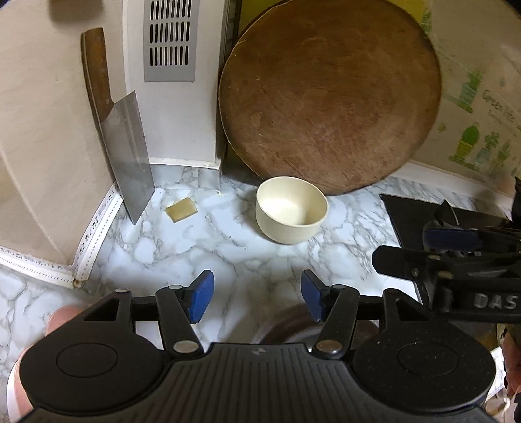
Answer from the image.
I'd like to know the width of the cream bowl at (291, 210). [centimetres] Don't use digits.
eleven centimetres
How far is the cream bowl at (291, 210) from me, looking through this camera (centimetres)? Don't use digits.
forty-four centimetres
How far is the round board at (329, 98) to the cream bowl at (291, 210) (centimetres)? Don't use digits.
twenty-one centimetres
